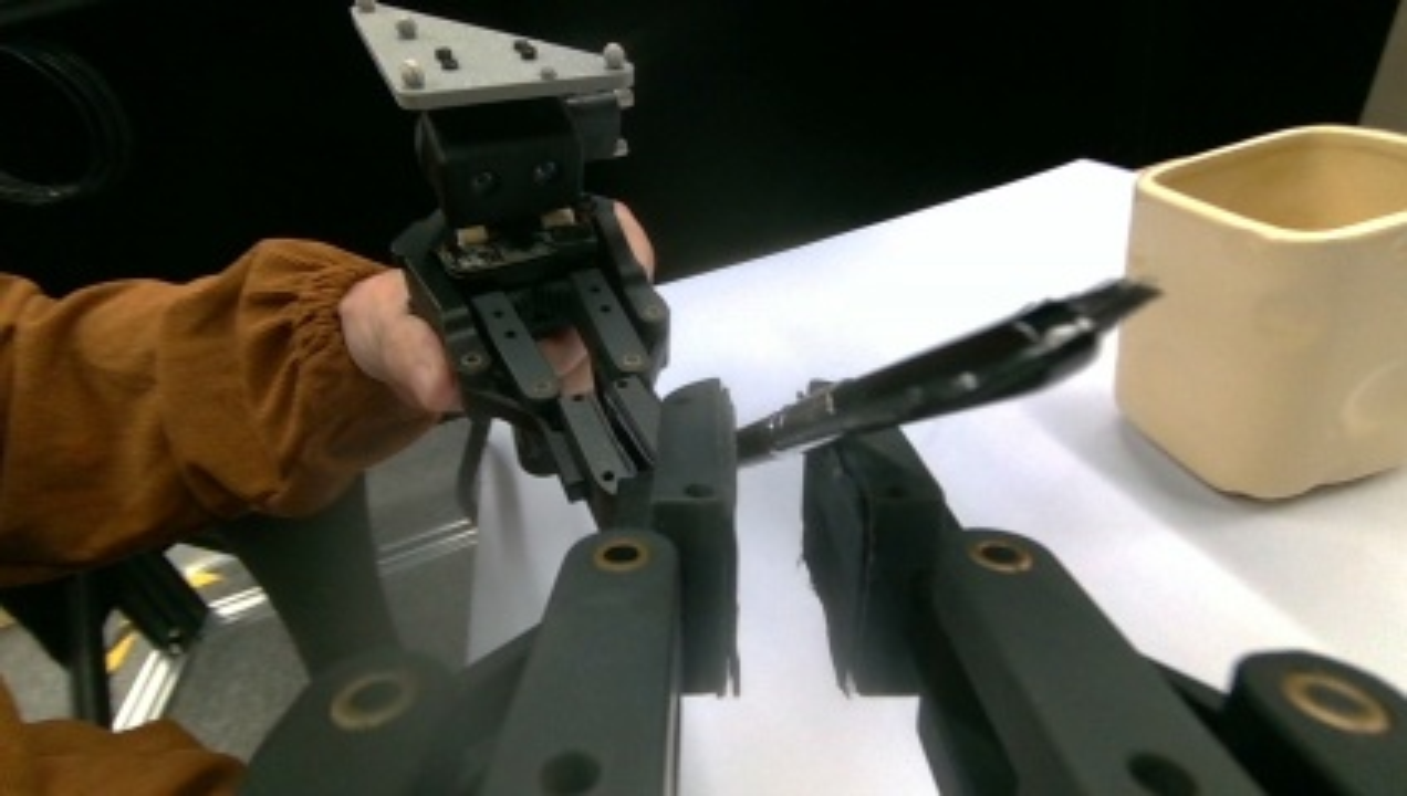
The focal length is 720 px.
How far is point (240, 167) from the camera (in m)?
0.92
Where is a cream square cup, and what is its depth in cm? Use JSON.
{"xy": [1262, 356], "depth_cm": 23.3}
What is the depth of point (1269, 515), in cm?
26.3
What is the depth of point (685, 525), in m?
0.07
